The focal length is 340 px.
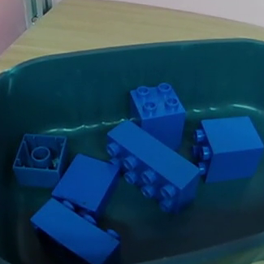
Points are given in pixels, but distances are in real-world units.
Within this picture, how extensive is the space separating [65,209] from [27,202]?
4.8 centimetres

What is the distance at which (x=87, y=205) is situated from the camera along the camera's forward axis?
7.89 inches

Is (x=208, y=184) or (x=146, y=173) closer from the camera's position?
(x=146, y=173)

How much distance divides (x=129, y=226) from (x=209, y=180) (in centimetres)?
6.4

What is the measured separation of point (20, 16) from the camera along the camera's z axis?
1.491 ft

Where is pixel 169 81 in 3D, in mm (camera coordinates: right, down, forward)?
(29, -39, 262)

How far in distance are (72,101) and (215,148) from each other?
0.359 feet

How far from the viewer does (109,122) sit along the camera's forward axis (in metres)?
0.270

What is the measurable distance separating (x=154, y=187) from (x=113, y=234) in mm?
49

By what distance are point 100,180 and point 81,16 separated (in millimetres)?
279

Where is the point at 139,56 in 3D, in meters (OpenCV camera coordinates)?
(0.006, -0.054, 0.243)

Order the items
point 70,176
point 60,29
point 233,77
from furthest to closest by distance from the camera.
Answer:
1. point 60,29
2. point 233,77
3. point 70,176

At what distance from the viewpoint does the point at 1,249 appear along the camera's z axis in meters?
0.170

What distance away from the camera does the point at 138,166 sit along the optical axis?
0.702ft

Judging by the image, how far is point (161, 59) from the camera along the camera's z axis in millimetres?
249

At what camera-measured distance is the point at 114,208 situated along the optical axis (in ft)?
0.720

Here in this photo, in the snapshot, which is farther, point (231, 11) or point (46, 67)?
point (231, 11)

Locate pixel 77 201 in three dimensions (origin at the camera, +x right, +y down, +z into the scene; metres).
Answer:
(-0.032, 0.042, 0.202)

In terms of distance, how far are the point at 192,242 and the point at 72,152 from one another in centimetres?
10.9

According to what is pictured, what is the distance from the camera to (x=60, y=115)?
10.08 inches

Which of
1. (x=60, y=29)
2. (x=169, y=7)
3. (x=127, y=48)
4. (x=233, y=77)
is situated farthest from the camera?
(x=169, y=7)

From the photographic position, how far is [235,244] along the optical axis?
0.438 feet
